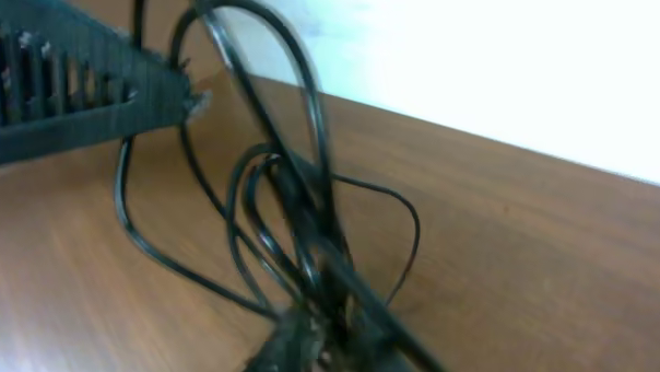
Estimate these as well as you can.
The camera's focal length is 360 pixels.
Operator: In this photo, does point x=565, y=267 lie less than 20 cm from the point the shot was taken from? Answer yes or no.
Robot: no
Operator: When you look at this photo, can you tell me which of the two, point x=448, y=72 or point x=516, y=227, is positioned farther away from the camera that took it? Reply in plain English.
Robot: It would be point x=448, y=72.
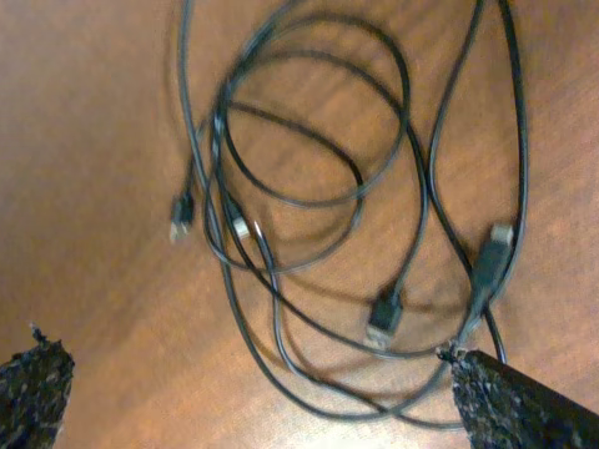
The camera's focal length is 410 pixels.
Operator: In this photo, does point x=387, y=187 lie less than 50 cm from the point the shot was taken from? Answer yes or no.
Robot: yes
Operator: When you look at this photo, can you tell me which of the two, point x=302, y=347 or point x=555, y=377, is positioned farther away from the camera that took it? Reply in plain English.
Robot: It would be point x=302, y=347.
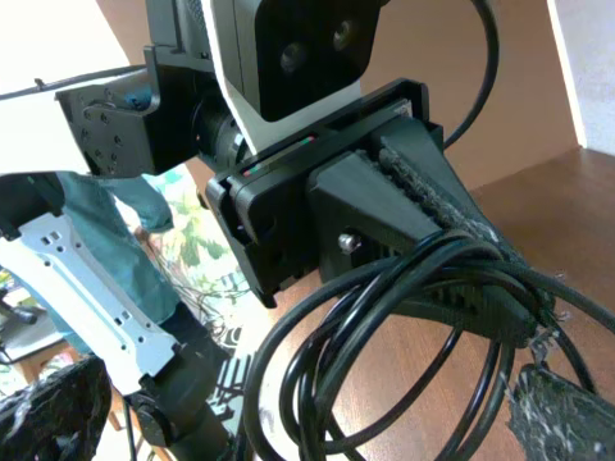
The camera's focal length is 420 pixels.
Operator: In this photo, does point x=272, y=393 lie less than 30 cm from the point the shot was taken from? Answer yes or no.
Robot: no
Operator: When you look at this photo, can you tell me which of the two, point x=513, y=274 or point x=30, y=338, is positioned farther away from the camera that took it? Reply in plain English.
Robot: It would be point x=30, y=338.
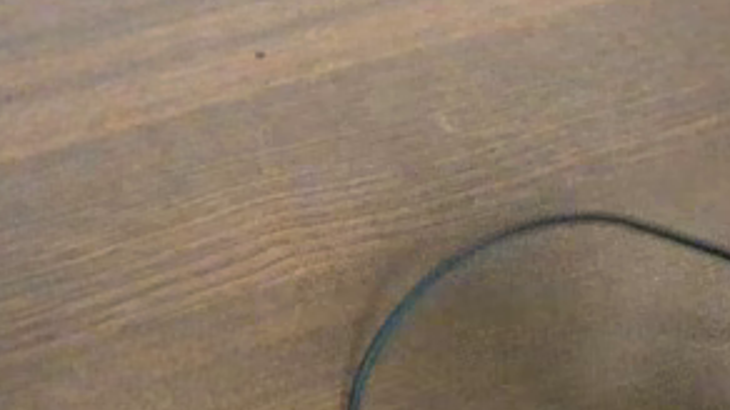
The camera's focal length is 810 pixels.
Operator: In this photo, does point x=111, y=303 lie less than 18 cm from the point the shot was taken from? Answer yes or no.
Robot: no
